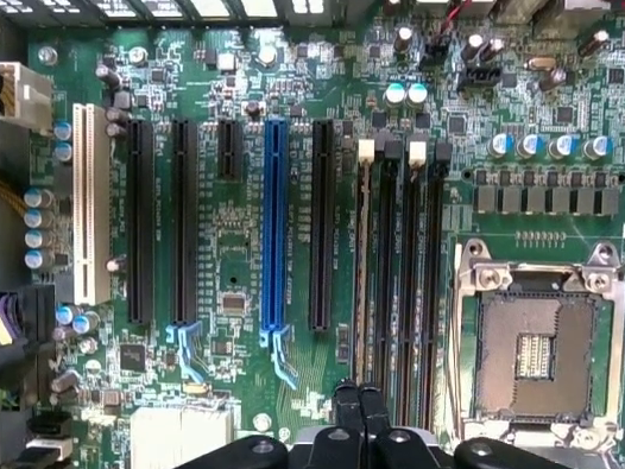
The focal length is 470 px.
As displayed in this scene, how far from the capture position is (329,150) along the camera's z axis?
0.200 meters

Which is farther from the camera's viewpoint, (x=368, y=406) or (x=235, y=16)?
(x=235, y=16)

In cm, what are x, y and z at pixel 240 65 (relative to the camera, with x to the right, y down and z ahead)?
(-3.2, -7.5, 21.2)

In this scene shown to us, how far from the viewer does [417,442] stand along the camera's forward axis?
104 mm

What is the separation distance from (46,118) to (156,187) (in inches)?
2.26

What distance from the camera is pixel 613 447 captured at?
0.660ft

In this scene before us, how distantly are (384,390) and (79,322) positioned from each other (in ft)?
0.463

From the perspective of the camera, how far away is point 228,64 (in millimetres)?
210

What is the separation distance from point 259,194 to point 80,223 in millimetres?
78

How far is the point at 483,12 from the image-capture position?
199 mm

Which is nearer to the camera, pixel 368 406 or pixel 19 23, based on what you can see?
pixel 368 406

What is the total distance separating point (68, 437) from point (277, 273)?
0.131 metres

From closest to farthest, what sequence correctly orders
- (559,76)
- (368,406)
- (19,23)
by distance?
1. (368,406)
2. (559,76)
3. (19,23)

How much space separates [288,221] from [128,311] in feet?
0.269

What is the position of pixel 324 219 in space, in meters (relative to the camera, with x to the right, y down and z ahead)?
(0.005, -0.006, 0.200)

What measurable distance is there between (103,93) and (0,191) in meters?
0.062

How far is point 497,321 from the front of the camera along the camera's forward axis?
20.4 centimetres

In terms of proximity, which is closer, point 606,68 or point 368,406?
point 368,406

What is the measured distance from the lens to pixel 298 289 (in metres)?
0.211

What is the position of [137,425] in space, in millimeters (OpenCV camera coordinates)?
(-79, 86, 205)

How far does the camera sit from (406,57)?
0.680 ft

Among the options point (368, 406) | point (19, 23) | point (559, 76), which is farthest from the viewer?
point (19, 23)

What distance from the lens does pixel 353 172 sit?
20.9 cm
